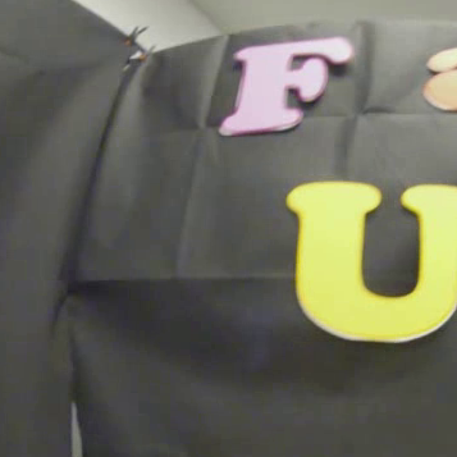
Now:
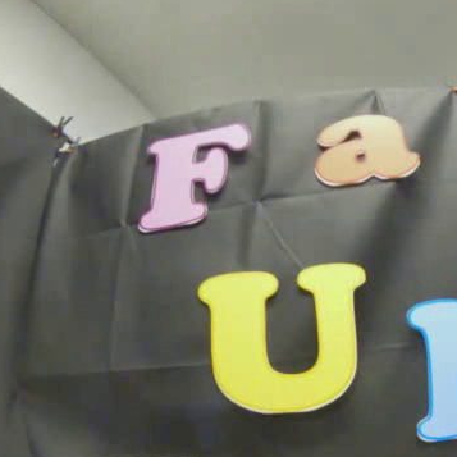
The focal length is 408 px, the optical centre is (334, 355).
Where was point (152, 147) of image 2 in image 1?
[240, 54]
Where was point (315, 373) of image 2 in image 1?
[413, 299]
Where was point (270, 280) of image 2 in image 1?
[372, 194]
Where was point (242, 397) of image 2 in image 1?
[326, 318]
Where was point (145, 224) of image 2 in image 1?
[228, 127]
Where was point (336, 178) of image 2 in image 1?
[447, 102]
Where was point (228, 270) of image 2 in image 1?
[324, 179]
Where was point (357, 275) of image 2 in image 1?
out of view
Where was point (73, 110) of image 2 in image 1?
[147, 22]
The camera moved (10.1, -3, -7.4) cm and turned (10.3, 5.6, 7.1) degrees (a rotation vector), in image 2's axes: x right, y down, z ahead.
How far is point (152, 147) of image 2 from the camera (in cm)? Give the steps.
Same point in image 1: (240, 54)
Lens distortion: too large to triangulate
Depth ≈ 93.7 cm
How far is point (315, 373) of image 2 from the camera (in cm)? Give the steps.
Same point in image 1: (413, 299)
Lens distortion: too large to triangulate
Depth ≈ 82.1 cm
